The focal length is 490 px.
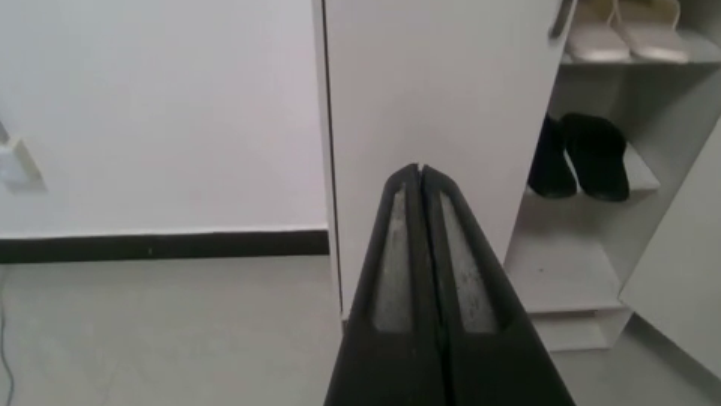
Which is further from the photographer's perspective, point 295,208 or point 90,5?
point 295,208

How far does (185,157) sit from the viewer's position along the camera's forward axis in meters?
1.025

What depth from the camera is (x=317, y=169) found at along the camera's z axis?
3.404 ft

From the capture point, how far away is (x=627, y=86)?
0.916 meters

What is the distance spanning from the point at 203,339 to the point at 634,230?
2.952 feet

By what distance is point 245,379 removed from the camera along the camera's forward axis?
1.002m

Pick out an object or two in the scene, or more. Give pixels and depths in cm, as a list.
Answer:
- closed door [443, 77]: 58.0 cm

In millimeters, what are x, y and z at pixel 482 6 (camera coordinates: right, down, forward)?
(133, -212, 525)

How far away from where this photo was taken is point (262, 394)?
98.0 centimetres

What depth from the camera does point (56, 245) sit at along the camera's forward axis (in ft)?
3.823

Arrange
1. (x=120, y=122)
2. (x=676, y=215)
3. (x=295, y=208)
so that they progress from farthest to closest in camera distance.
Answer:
(x=295, y=208) > (x=120, y=122) > (x=676, y=215)

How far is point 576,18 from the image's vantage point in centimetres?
68.7

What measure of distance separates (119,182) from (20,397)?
45.8cm

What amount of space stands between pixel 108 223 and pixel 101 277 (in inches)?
5.37

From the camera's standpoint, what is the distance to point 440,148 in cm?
65.0

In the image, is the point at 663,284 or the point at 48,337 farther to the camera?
the point at 48,337

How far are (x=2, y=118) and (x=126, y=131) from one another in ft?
0.728

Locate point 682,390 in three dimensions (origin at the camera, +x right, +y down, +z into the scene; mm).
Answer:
(667, 387, 981)
